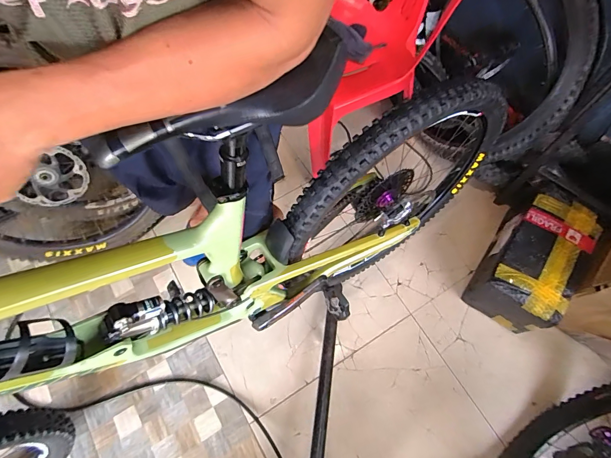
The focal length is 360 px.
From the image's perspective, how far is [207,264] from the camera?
62.9cm

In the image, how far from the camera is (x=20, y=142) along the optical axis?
0.266 m

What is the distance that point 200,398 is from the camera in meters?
1.069

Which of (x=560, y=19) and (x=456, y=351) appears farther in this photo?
(x=456, y=351)

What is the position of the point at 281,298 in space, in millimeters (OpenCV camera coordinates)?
(-51, 155, 792)

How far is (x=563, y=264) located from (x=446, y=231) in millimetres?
363

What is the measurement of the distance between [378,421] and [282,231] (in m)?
0.709

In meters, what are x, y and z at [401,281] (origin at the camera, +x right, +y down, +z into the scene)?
(0.322, 0.174, 1.181)

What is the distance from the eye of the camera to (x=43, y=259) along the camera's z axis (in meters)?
1.169

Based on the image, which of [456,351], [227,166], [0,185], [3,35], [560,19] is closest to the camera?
[0,185]

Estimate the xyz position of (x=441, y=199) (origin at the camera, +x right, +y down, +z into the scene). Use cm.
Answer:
(42.4, -9.1, 109.6)

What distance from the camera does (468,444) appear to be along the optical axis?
0.992 meters

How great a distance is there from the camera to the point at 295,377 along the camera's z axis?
108.8cm

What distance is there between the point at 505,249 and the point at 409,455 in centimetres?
64.0

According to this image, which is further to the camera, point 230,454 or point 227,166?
point 230,454

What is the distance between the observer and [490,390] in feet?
3.432

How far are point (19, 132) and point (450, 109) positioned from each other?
60.5 cm

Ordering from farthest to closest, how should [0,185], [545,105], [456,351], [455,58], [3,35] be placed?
[455,58] → [456,351] → [545,105] → [3,35] → [0,185]

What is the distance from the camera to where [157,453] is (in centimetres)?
101.9

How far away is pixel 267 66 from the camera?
31.0 cm

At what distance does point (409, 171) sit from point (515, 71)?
0.655 meters

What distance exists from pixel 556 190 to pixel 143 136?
1.130 m

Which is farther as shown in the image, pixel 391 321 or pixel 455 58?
pixel 455 58
